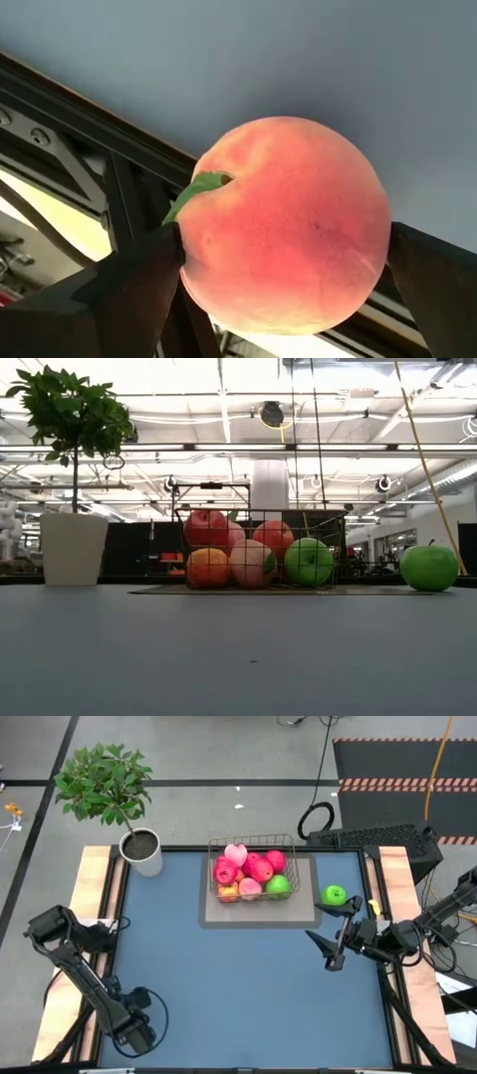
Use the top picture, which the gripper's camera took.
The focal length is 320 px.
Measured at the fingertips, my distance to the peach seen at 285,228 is 0.7 inches.
